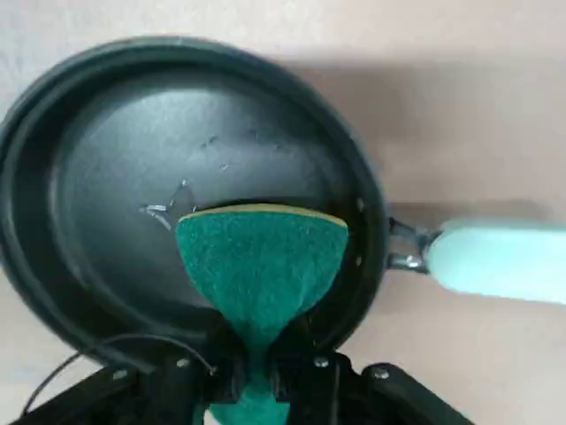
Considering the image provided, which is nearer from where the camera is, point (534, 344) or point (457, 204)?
point (457, 204)

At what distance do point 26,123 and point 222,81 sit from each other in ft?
0.245

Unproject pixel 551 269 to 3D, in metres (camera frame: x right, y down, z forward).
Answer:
(0.094, 0.019, 0.120)

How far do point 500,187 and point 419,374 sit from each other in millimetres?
120

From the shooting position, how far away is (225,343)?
0.117 m

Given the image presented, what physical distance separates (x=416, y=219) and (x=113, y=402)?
0.456 feet

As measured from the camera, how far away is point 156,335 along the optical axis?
0.185 metres

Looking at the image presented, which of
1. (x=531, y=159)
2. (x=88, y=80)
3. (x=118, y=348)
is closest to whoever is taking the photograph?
(x=88, y=80)

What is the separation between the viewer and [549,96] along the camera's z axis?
0.139m

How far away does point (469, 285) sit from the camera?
0.419 feet

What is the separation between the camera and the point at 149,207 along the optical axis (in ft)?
0.533

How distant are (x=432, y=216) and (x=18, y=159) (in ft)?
0.589

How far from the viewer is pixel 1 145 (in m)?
0.127

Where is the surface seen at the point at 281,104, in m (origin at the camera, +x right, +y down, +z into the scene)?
(-0.002, -0.044, 0.134)

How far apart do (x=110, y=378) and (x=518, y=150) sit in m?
0.176

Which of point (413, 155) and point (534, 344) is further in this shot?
point (534, 344)

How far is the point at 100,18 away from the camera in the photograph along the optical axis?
133 mm

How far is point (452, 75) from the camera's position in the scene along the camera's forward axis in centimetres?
13.7

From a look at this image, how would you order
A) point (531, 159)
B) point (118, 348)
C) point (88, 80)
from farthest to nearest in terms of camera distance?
point (118, 348), point (531, 159), point (88, 80)

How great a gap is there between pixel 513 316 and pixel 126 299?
20.9cm

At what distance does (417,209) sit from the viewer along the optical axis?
16.1 centimetres

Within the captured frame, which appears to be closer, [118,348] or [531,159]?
[531,159]

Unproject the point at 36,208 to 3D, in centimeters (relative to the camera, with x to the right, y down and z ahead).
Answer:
(-11.2, -0.3, 15.2)
